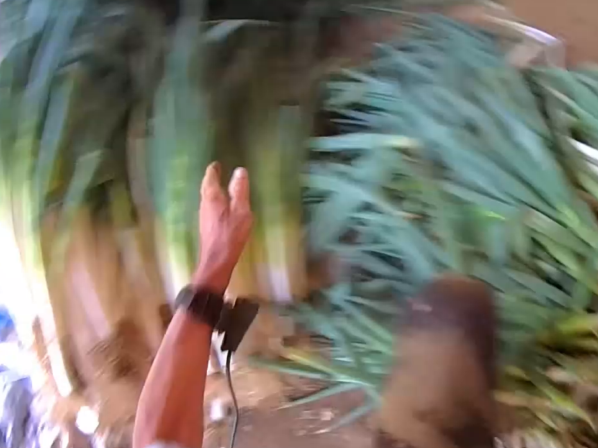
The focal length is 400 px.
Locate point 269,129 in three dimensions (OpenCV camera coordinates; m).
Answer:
(-0.076, -0.213, 0.897)

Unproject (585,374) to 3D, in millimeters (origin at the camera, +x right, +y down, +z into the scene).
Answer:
(601, 348, 654)

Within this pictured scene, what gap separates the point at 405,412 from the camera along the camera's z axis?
417 mm

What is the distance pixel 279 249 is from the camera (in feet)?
2.904

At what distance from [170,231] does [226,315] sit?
0.316 m

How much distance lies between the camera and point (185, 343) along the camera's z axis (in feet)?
1.325

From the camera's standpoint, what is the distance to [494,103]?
72.9 centimetres

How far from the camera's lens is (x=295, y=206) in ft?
2.984

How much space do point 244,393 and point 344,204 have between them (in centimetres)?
47.3

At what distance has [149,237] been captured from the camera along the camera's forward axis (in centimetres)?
75.9

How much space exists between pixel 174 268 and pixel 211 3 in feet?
2.651

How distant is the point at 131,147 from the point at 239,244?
1.449 feet

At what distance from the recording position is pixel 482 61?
2.822 ft

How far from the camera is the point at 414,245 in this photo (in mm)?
806

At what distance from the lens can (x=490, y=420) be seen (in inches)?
15.83

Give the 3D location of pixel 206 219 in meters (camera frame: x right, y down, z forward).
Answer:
(-0.118, -0.005, 0.492)
